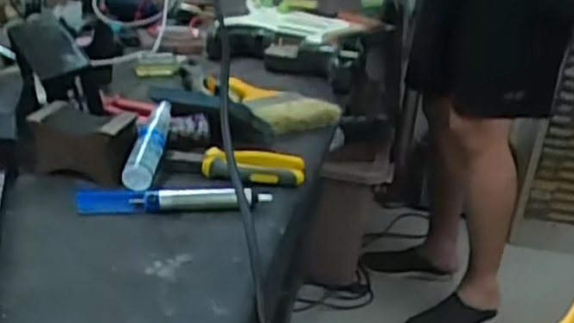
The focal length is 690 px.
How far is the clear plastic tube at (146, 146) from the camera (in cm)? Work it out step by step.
Endpoints: (164, 100), (133, 191)
Real span ~ 10.0 cm
Apparent span = sqrt((164 - 133)**2 + (191 - 100)**2) = 96 px
Distance = focal length * real span / apparent span = 690 * 10.0 / 96 = 71.9 cm
